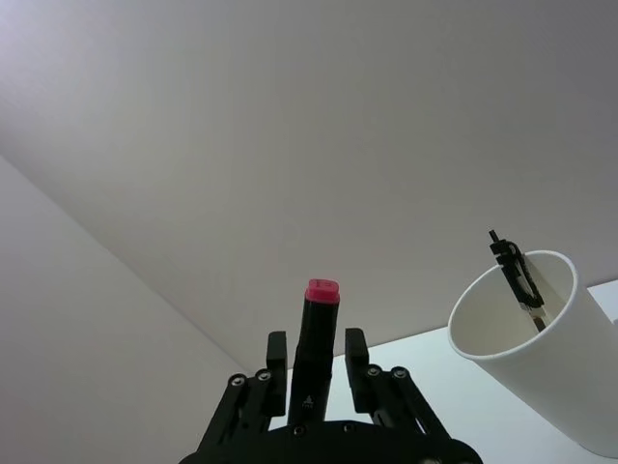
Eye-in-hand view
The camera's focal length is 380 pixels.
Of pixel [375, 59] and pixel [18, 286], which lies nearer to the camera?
pixel [375, 59]
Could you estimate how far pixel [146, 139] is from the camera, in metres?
0.517
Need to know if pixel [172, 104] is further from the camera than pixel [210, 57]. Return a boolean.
True
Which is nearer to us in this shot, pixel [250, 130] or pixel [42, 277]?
pixel [250, 130]
